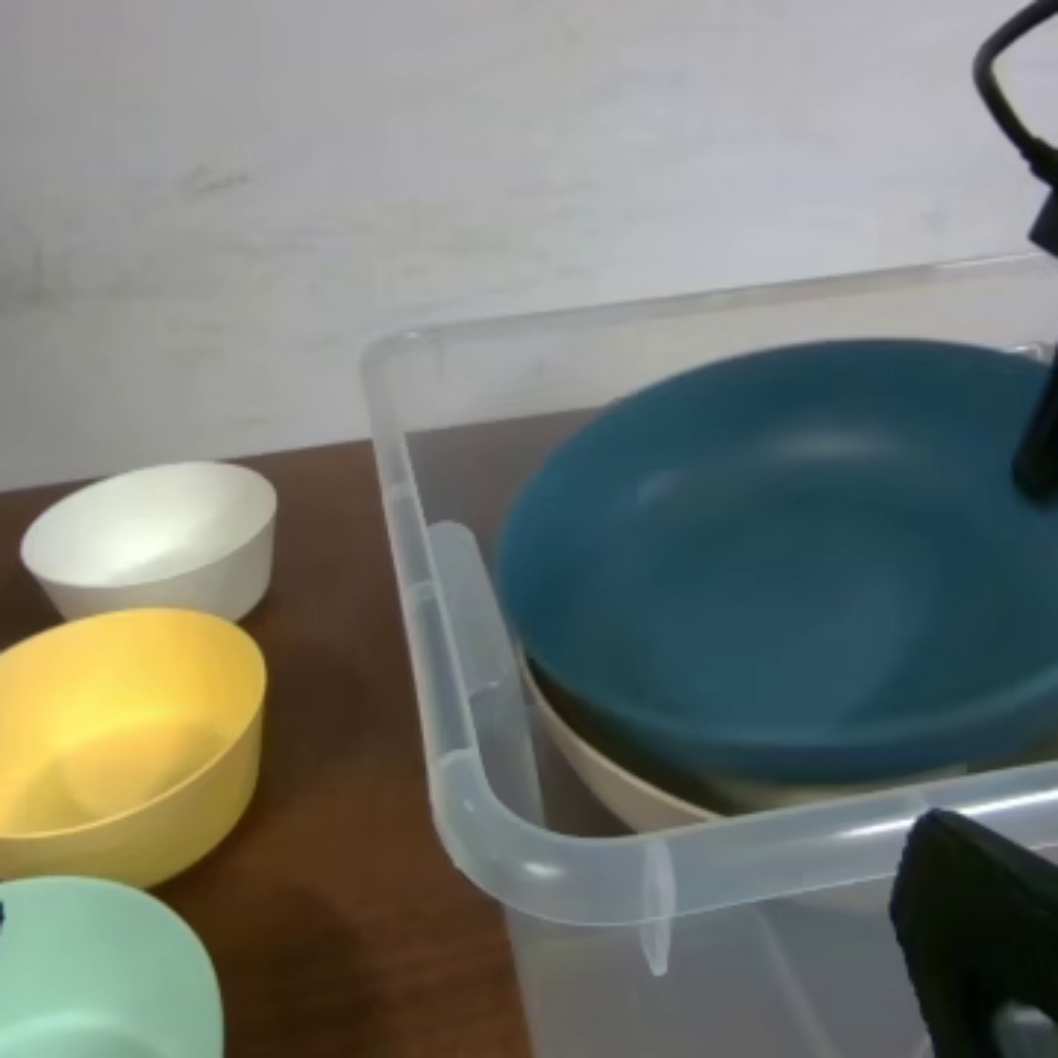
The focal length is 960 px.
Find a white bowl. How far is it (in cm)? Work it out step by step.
Location: (151, 539)
Edge pixels: (22, 540), (271, 540)
Apparent size = 271 - 22 = 249 px
Physical size: about 12.1 cm
Distance from the camera = focal length * physical size / apparent size = 960 * 12.1 / 249 = 46.7 cm
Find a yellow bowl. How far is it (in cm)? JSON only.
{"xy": [86, 747], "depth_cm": 37.3}
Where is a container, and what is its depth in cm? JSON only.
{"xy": [695, 950], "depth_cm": 27.5}
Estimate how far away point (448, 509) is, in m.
0.40
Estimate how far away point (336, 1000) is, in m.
0.27
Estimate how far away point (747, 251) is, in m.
0.62
